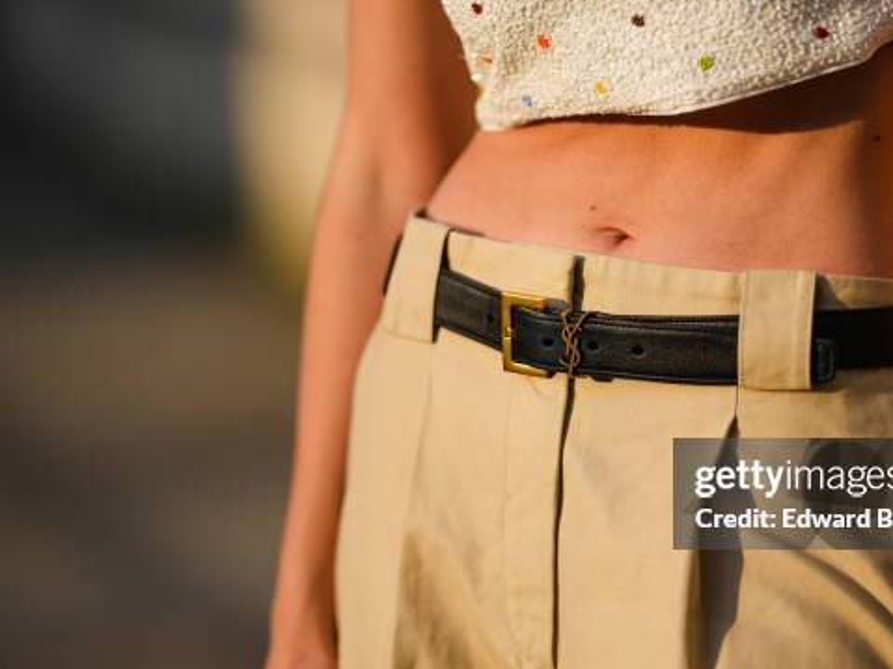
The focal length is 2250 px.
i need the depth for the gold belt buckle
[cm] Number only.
111.5
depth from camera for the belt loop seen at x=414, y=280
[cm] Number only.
118.4
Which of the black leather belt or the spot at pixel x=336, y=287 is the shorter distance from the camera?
black leather belt
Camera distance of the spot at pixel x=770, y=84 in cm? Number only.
108.0
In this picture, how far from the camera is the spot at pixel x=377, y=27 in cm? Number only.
129.1
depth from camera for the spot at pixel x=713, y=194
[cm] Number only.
109.8
